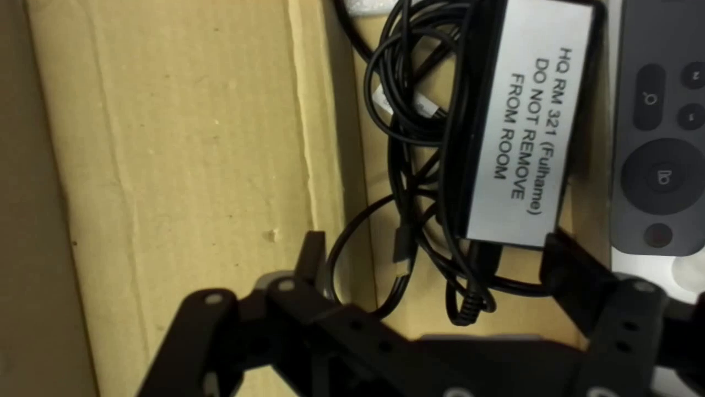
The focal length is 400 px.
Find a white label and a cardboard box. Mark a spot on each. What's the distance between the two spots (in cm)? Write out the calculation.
White label: pixel (547, 23), depth: about 16.2 cm
Cardboard box: pixel (216, 135), depth: about 18.1 cm
Gap in the image plane: about 14.5 cm
Depth gap = 18.1 - 16.2 = 1.9 cm
Distance = sqrt(gap in the image plane^2 + depth gap^2) = sqrt(14.5^2 + 1.9^2) = 14.6 cm
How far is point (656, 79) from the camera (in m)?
0.20
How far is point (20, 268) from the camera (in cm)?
16.1
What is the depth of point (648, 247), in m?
0.21
